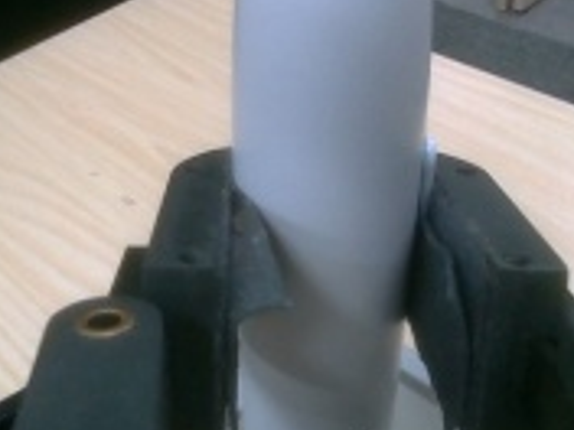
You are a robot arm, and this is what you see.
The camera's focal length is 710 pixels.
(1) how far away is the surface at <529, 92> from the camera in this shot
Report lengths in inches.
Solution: ~15.6 in
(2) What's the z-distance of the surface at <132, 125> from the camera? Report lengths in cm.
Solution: ~39.9 cm
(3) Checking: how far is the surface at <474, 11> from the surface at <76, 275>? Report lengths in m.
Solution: ~1.709 m
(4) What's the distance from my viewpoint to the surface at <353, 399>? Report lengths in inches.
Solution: ~4.0 in
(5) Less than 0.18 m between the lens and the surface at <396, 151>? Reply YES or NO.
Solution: YES
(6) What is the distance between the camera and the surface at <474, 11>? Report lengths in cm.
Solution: ~182.9 cm
